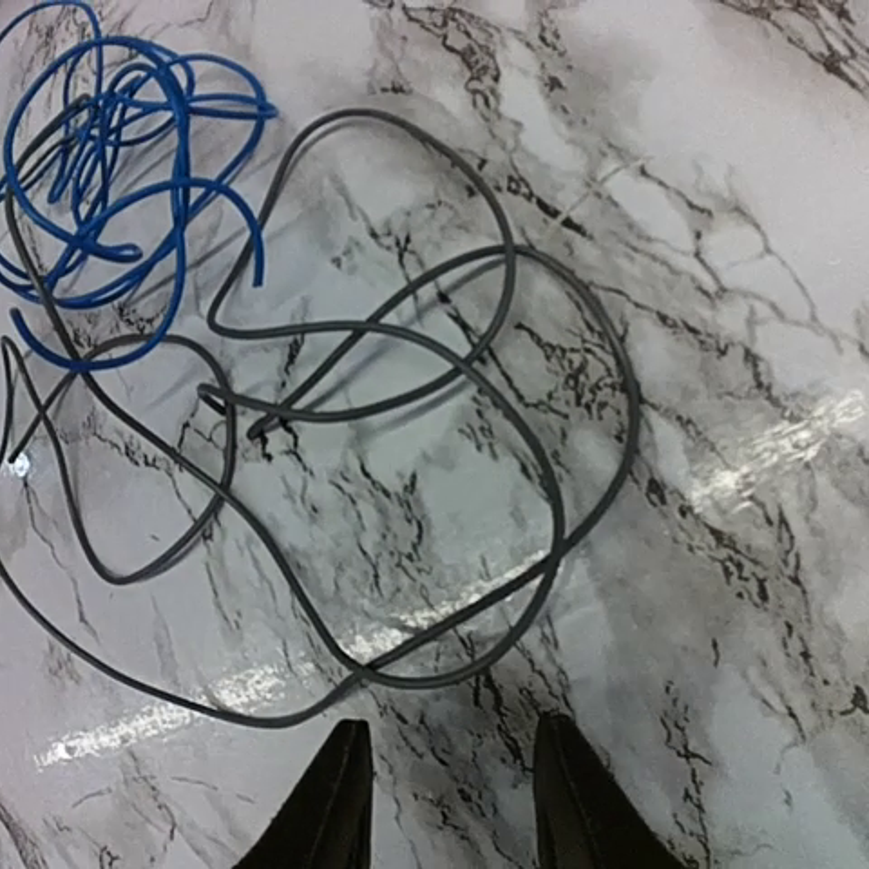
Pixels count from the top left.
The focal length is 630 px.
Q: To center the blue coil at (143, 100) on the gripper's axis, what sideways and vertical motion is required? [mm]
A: Move 92mm left and 109mm up.
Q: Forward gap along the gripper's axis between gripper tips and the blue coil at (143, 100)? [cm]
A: About 12.0cm.
